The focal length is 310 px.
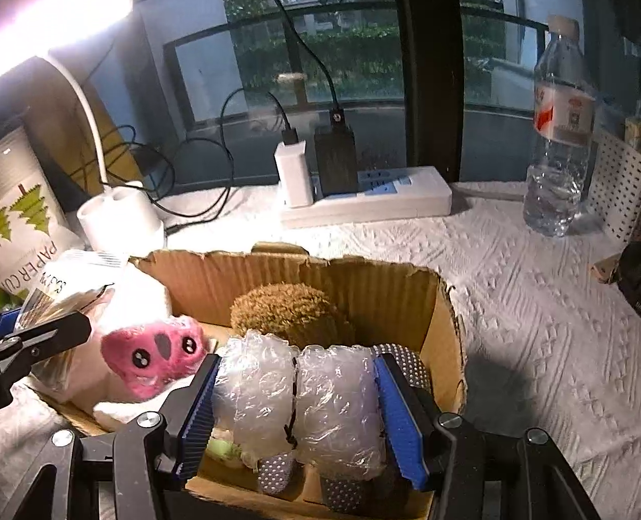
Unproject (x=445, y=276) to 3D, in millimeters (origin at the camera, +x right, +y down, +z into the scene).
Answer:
(103, 13, 244)

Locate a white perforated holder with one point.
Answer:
[629, 194]

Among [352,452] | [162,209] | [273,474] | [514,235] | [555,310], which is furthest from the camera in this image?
[162,209]

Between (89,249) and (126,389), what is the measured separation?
11.23 inches

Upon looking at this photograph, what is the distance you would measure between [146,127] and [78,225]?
18.9 centimetres

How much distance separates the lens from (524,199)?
0.949 feet

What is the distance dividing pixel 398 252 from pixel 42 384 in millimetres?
285

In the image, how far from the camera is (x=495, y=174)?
40.4 cm

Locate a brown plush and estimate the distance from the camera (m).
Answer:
[291, 313], 0.161 m

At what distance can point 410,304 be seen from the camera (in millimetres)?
174

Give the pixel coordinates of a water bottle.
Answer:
(557, 138)

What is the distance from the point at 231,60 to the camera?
1.222 feet

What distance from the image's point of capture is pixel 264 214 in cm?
35.4

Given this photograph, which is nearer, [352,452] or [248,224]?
[352,452]

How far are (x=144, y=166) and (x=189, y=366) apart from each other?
0.365 meters

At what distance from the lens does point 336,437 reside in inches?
3.69

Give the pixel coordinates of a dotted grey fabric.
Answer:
(405, 359)

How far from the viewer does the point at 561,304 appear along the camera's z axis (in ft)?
0.660

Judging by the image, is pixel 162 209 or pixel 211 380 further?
pixel 162 209

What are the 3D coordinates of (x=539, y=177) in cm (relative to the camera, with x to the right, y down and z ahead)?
(21.9, -8.4, 25.0)

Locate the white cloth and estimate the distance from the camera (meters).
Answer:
(557, 351), 0.172 meters

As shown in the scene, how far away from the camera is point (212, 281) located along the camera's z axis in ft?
0.664
